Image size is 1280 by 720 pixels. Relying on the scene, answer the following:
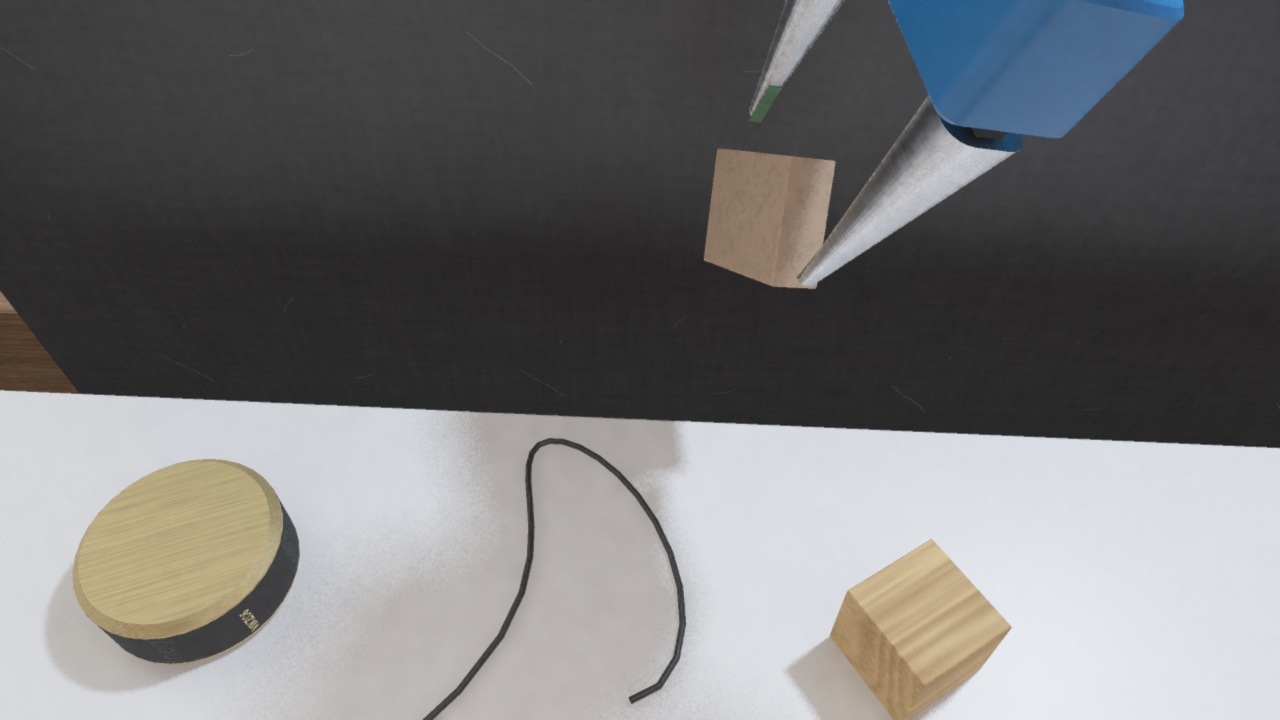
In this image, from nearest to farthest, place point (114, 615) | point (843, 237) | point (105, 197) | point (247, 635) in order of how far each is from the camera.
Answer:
point (843, 237) < point (114, 615) < point (247, 635) < point (105, 197)

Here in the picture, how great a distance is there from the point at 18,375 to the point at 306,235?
960 mm

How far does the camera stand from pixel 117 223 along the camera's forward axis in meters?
0.540

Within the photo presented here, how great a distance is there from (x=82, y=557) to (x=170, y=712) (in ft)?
0.243

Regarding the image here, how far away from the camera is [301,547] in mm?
421

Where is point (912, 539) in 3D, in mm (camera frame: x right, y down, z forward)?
(127, 84, 424)

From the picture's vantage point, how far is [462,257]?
54.6cm

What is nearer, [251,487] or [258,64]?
[251,487]

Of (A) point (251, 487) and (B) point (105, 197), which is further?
(B) point (105, 197)

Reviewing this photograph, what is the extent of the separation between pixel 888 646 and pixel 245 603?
0.850 ft

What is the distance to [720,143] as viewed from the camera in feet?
1.548

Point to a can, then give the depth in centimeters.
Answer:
(187, 561), 37.8 centimeters

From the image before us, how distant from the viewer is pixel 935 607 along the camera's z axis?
0.355 m

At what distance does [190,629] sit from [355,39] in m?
0.275

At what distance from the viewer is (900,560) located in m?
0.368

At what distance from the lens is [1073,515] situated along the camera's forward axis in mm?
432

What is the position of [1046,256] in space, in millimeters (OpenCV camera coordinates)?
(231, -59, 519)

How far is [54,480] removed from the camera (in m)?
0.445

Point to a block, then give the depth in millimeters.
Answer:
(917, 630), 349 millimeters
